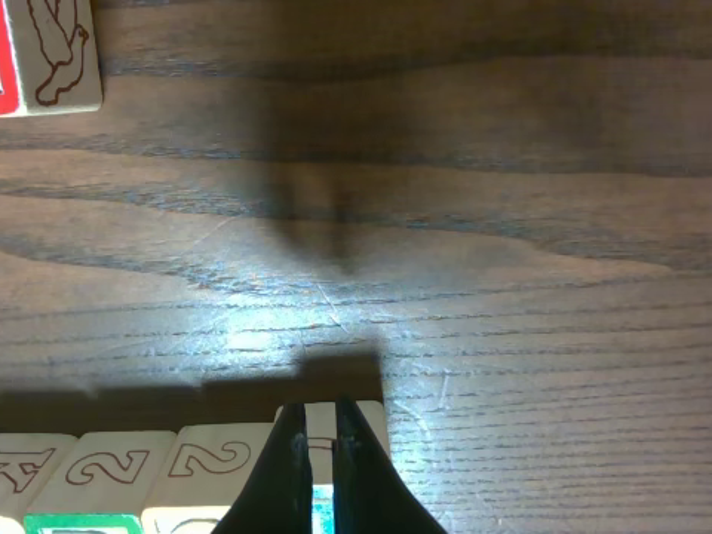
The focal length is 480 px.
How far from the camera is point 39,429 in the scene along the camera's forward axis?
13.6 cm

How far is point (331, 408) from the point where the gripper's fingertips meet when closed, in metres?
0.04

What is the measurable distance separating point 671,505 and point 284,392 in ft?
0.38

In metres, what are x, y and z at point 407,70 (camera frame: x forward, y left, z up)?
(0.107, -0.011, 0.043)

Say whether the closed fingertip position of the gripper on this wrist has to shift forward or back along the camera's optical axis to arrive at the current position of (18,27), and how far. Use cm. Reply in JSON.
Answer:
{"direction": "back", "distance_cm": 1.8}

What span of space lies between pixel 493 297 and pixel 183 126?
86 mm

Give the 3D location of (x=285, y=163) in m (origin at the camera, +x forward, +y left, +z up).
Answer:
(0.113, 0.017, 0.024)

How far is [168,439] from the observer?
134mm

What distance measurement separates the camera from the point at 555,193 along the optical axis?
0.12m

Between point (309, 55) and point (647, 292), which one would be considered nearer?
point (309, 55)

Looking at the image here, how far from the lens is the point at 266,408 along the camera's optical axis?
0.14 meters

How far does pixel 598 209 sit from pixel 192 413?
0.12 m

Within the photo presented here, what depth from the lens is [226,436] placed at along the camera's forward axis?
132 mm

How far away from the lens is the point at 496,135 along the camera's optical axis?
0.11 meters

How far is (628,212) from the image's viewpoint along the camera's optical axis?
0.12 metres

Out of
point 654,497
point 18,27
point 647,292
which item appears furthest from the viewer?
point 654,497

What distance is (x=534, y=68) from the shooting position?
10.8 centimetres

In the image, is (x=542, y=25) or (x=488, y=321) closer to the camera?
(x=542, y=25)

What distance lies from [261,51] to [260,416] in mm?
96

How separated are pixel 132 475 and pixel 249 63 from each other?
10.8cm

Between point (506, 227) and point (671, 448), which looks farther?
point (671, 448)

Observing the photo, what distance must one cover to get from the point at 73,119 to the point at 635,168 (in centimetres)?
13.1

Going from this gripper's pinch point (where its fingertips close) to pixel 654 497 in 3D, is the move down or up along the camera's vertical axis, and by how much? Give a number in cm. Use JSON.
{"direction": "down", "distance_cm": 3.2}

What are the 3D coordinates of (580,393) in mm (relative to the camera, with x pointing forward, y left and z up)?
(135, -60, -34)

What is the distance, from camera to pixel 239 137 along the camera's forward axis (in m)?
0.11

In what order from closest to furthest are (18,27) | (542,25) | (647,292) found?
(18,27), (542,25), (647,292)

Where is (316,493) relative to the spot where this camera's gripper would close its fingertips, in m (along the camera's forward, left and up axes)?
(0.012, -0.001, -0.016)
